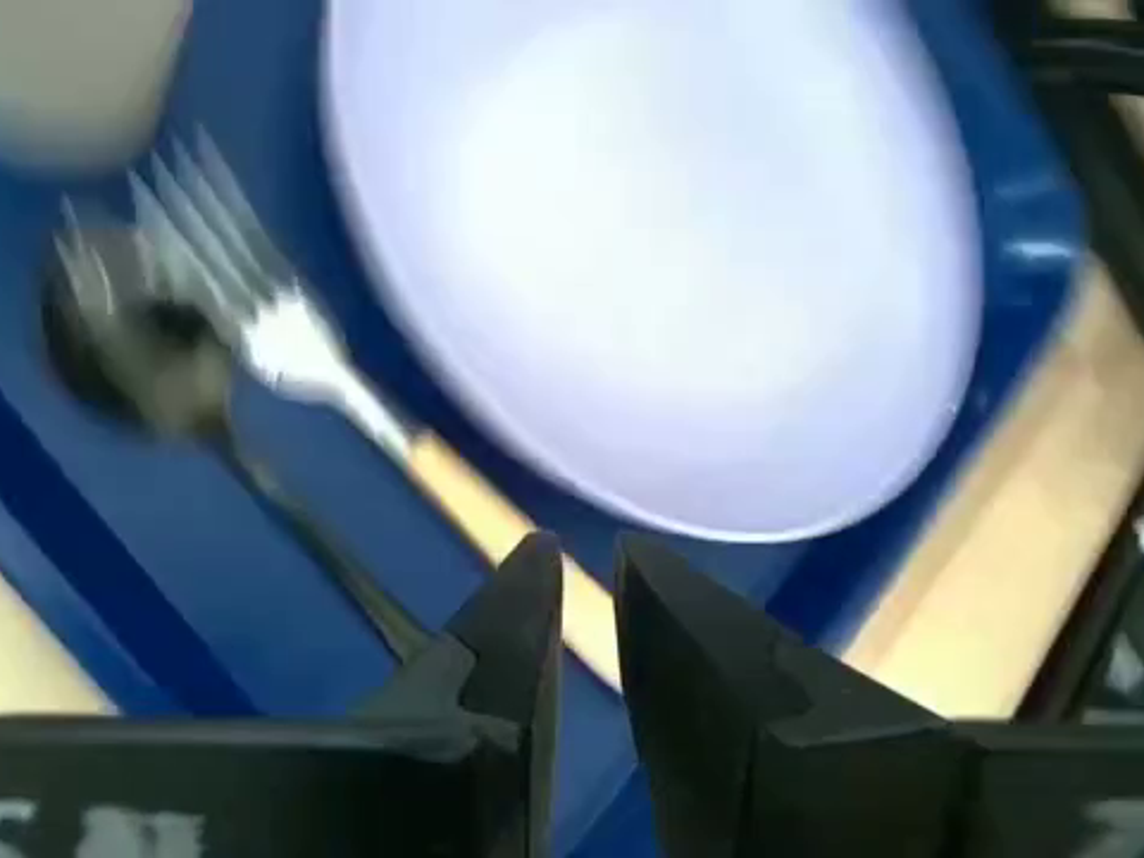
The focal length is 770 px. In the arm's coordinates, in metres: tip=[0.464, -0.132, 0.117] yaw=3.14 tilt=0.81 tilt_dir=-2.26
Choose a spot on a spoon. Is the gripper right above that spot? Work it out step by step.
Spoon: at (141, 356)
Where the gripper would land: (318, 598)
Gap right in the image ≈ -0.046 m
Gap up in the image ≈ 0.056 m
Image right, in the arm's axes = (cos(yaw), sin(yaw)) = (cos(3.14), sin(3.14)) = (-1.000, 0.002)
Image up, in the arm's axes = (-sin(yaw), cos(yaw)) = (-0.002, -1.000)
Move = gap right · image right + gap up · image up = -0.046 · (-1.000, 0.002) + 0.056 · (-0.002, -1.000) = (0.046, -0.056) m
Target = tip + move = (0.464, -0.132) + (0.046, -0.056) = (0.510, -0.188) m
Length of the move = √(0.046² + (-0.056)²) = 0.072 m
Lined up (within 0.02 m)? 0.072 ≥ 0.02, so no
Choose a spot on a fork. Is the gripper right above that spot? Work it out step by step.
Fork: at (220, 270)
Where the gripper would land: (318, 598)
Gap right in the image ≈ -0.031 m
Gap up in the image ≈ 0.081 m
Image right, in the arm's axes = (cos(yaw), sin(yaw)) = (cos(3.14), sin(3.14)) = (-1.000, 0.002)
Image up, in the arm's axes = (-sin(yaw), cos(yaw)) = (-0.002, -1.000)
Move = gap right · image right + gap up · image up = -0.031 · (-1.000, 0.002) + 0.081 · (-0.002, -1.000) = (0.031, -0.081) m
Target = tip + move = (0.464, -0.132) + (0.031, -0.081) = (0.495, -0.213) m
Length of the move = √(0.031² + (-0.081)²) = 0.087 m
Lined up (within 0.02 m)? 0.087 ≥ 0.02, so no
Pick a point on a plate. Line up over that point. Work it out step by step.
Plate: at (654, 179)
Where the gripper would land: (318, 598)
Gap right in the image ≈ 0.101 m
Gap up in the image ≈ 0.139 m
Image right, in the arm's axes = (cos(yaw), sin(yaw)) = (cos(3.14), sin(3.14)) = (-1.000, 0.002)
Image up, in the arm's axes = (-sin(yaw), cos(yaw)) = (-0.002, -1.000)
Move = gap right · image right + gap up · image up = 0.101 · (-1.000, 0.002) + 0.139 · (-0.002, -1.000) = (-0.101, -0.139) m
Target = tip + move = (0.464, -0.132) + (-0.101, -0.139) = (0.363, -0.271) m
Length of the move = √((-0.101)² + (-0.139)²) = 0.172 m
Lined up already (within 0.02 m)? 0.172 ≥ 0.02, so no
